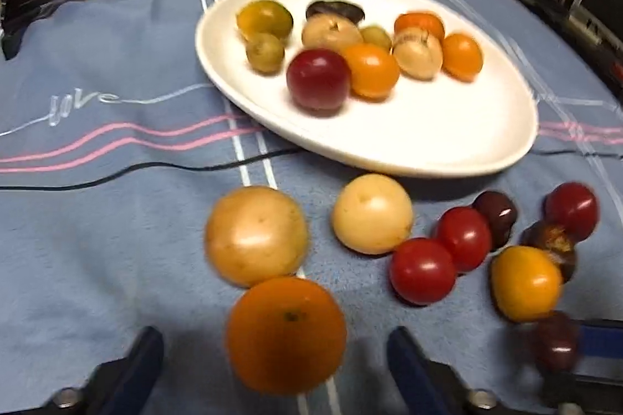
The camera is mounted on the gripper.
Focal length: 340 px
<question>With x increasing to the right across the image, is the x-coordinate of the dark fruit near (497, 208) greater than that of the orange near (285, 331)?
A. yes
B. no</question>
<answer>A. yes</answer>
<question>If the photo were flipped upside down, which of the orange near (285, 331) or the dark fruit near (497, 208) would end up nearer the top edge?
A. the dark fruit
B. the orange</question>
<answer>B. the orange</answer>
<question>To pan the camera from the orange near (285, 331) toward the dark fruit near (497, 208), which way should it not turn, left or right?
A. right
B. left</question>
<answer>B. left</answer>
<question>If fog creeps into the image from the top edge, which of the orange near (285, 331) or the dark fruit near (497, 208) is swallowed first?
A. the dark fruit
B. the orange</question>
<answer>A. the dark fruit</answer>
